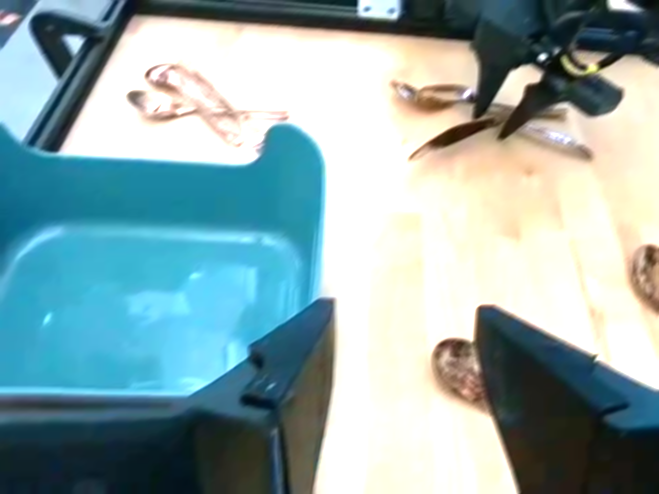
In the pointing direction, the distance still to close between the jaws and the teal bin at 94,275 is 9.1 inches.
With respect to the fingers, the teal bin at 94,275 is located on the left.
